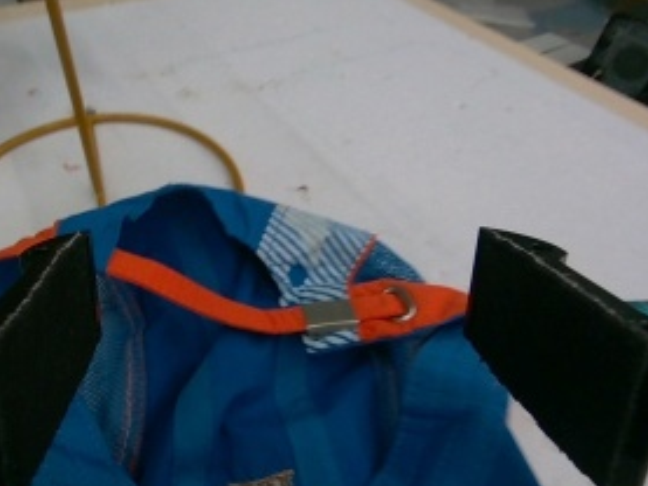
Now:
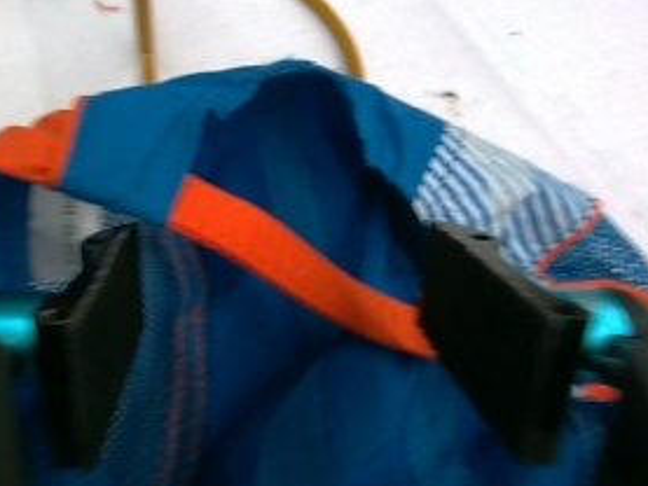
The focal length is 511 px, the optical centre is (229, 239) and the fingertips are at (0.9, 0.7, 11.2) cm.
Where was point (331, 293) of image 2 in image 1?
[212, 306]
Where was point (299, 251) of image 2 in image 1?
[190, 286]
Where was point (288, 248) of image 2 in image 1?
[184, 285]
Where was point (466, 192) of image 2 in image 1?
[288, 241]
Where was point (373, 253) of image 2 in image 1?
[246, 287]
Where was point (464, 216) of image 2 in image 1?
[290, 255]
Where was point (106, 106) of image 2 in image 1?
[73, 222]
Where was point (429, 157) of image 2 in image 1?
[265, 225]
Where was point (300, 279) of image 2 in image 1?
[196, 303]
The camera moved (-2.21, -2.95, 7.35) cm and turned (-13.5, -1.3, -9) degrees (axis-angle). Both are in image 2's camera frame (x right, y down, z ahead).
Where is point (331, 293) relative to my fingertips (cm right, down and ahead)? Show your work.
In image 1: (212, 306)
Lens distortion: small
Corrected for the turn = (212, 306) rotated by (13.5, 1.3, 9) degrees = (223, 183)
Shift in y = 183 - 293 = -110 px
Pixels from centre = 183 - 239 = -56 px
Depth = (focal length · move down - pixels from centre · move ahead) / shift = (511 · (-2.95) - (-56) · 7.35) / (-110) = (-1507.45 - (-411.6)) / (-110) = -1095.85 / (-110) = 10.0 cm
Right of the camera = (x - centre x) · depth / focal length = (331 - 229) · 10.0 / 511 = 2.0 cm
Down from the camera = (y - centre y) · depth / focal length = (293 - 239) · 10.0 / 511 = 1.1 cm
From the fingertips = (right, down, depth) - fingertips = (2.0, 1.1, 10.0) - (0.9, 0.7, 11.2) = (1.1, 0.4, -1.2) cm
Between the fingers? yes
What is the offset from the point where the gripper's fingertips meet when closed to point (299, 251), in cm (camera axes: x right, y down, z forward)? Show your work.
In image 1: (190, 286)
Lens distortion: small
Corrected for the turn = (190, 286) rotated by (13.5, 1.3, 9) degrees = (204, 160)
Shift in x = 204 - 299 = -95 px
Pixels from centre = 204 - 229 = -25 px
Depth = (focal length · move right - pixels from centre · move ahead) / shift = (511 · (-2.21) - (-25) · 7.35) / (-95) = (-1129.31 - (-183.75)) / (-95) = -945.56 / (-95) = 10.0 cm
Right of the camera = (x - centre x) · depth / focal length = (299 - 229) · 10.0 / 511 = 1.4 cm
Down from the camera = (y - centre y) · depth / focal length = (251 - 239) · 10.0 / 511 = 0.2 cm
From the fingertips = (right, down, depth) - fingertips = (1.4, 0.2, 10.0) - (0.9, 0.7, 11.2) = (0.5, -0.5, -1.2) cm
Between the fingers? yes
